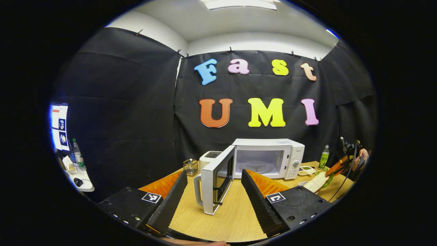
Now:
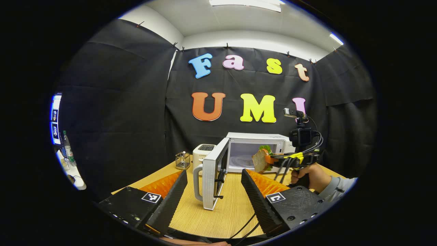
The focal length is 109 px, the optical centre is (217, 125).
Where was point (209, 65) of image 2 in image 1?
[215, 71]
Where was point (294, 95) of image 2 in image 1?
[303, 96]
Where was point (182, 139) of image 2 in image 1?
[192, 146]
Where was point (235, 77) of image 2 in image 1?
[241, 82]
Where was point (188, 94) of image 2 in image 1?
[196, 101]
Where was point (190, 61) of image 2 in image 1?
[196, 68]
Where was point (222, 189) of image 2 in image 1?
[226, 195]
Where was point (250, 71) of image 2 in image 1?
[256, 75]
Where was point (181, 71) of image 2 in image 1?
[188, 79]
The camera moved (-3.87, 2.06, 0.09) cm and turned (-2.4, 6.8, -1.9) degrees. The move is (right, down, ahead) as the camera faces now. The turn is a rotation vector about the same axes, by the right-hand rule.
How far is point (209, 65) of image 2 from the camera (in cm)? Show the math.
Match in image 1: (215, 71)
Lens distortion: too large to triangulate
Depth by eye ≈ 97.2 cm
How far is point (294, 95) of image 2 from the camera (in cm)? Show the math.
Match in image 1: (303, 96)
Lens distortion: too large to triangulate
Depth by eye ≈ 87.1 cm
